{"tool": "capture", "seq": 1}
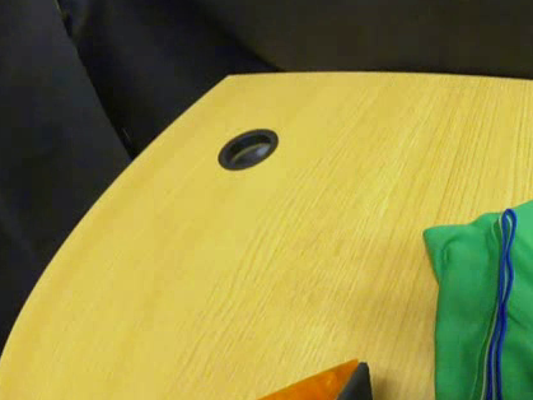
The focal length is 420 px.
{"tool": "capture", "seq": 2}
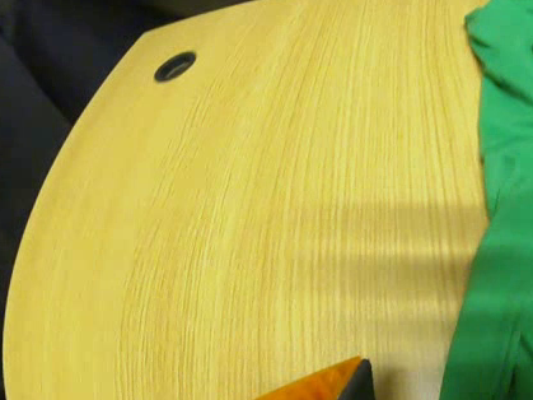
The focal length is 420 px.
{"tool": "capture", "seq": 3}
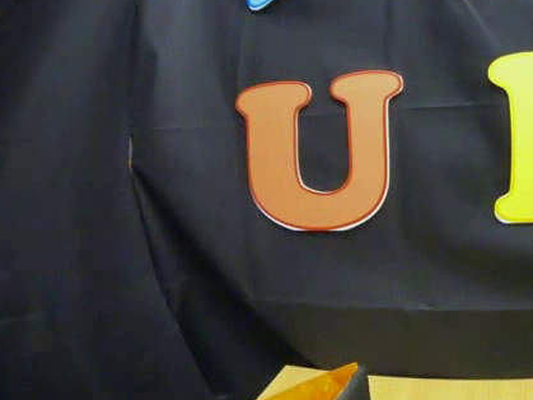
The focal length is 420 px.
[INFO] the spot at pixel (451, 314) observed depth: 22.2 inches
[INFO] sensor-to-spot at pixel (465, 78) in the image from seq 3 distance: 20.3 inches
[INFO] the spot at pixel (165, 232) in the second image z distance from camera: 11.7 inches
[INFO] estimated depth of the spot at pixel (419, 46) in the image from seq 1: 12.8 inches
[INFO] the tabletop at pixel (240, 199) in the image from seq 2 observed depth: 11.2 inches
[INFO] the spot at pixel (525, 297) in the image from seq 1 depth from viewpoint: 6.2 inches
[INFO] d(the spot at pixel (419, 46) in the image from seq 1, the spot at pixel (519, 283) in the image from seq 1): 10.3 inches
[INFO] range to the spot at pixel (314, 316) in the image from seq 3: 27.5 inches
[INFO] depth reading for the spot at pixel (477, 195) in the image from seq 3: 20.8 inches
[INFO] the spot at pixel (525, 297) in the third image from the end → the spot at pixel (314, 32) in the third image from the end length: 12.9 inches
